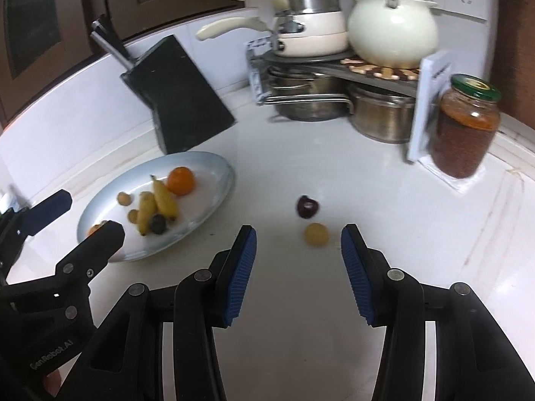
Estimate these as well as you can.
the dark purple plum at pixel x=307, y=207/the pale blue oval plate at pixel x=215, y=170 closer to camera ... the dark purple plum
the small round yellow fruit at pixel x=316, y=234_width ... 2.8 cm
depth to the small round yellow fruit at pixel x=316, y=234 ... 24.8 cm
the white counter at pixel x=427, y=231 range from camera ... 25.0 cm
